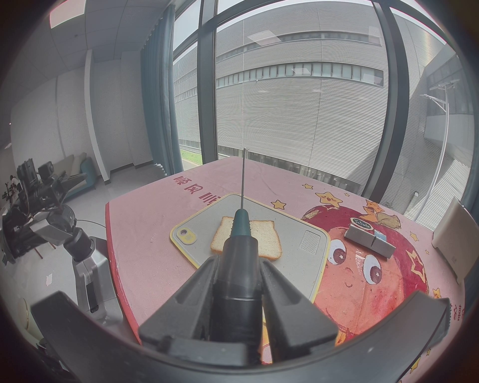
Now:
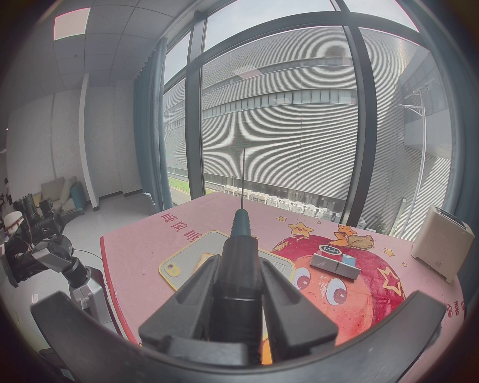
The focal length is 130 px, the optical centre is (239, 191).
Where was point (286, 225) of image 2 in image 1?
[313, 193]
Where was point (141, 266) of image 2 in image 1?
[148, 233]
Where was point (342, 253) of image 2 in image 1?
[373, 228]
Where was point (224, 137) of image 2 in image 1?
[240, 105]
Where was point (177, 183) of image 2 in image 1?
[188, 155]
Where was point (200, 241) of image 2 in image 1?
[219, 204]
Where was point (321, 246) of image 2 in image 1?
[352, 219]
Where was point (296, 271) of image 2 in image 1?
[331, 243]
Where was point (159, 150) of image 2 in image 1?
[170, 121]
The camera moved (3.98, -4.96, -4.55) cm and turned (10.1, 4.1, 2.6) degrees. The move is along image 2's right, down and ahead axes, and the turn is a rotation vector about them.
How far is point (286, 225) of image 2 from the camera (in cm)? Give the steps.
Same point in image 1: (313, 193)
Lens distortion: too large to triangulate
Estimated depth ≈ 41.1 cm
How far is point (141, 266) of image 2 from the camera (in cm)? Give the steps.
Same point in image 1: (148, 233)
Lens distortion: too large to triangulate
Estimated depth ≈ 23.3 cm
